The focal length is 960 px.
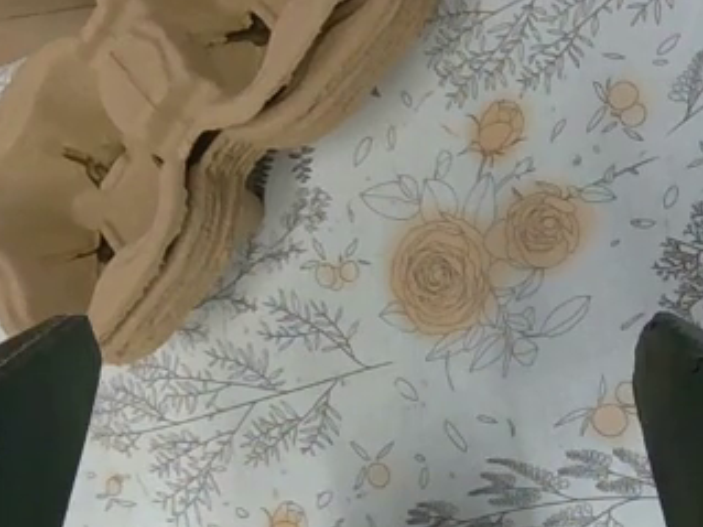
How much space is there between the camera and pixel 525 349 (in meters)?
0.329

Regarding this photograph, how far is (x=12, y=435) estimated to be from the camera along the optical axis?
0.118m

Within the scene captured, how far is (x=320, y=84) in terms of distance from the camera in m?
0.296

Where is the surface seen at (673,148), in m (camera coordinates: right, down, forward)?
(0.104, -0.037, 0.306)

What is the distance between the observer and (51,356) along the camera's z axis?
0.133 meters

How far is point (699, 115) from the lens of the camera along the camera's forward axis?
0.302 m

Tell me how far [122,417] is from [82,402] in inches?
11.07

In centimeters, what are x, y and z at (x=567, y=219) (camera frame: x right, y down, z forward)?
(7.3, -1.5, 32.2)

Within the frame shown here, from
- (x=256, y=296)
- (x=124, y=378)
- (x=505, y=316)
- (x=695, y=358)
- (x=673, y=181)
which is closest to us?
(x=695, y=358)

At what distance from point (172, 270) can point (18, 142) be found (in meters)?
0.089

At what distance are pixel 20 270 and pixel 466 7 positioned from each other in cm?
19.2

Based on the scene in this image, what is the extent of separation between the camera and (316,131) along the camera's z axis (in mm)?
317

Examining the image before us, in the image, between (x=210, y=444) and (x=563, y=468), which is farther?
(x=210, y=444)

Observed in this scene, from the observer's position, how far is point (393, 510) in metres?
0.352

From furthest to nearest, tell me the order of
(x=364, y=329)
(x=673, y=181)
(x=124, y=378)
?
(x=124, y=378)
(x=364, y=329)
(x=673, y=181)

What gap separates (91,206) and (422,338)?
5.75 inches

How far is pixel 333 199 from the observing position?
37.0 centimetres

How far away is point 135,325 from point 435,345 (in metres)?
0.106

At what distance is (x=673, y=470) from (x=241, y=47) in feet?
0.804

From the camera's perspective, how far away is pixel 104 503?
16.68 inches

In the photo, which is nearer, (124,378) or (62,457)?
(62,457)

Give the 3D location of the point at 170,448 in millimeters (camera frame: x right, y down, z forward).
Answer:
(-76, 77, 406)

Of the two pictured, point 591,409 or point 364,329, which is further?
point 364,329
